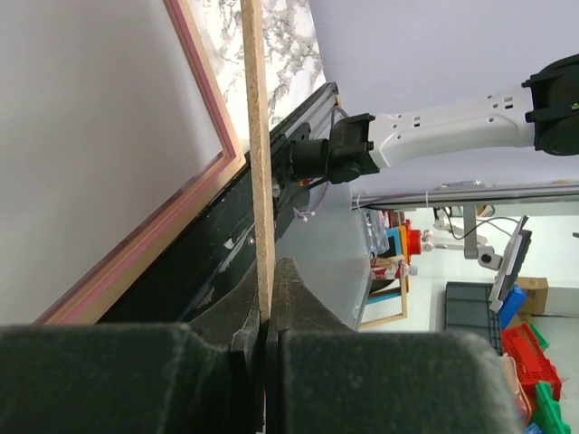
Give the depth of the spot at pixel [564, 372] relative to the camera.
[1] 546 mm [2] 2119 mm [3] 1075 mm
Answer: 2
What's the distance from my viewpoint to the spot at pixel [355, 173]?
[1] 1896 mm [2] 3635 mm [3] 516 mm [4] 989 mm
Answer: 3
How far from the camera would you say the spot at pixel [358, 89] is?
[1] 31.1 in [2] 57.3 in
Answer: 1
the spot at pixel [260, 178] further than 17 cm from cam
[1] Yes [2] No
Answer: 2
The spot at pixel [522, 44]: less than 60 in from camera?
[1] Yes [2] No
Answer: 1
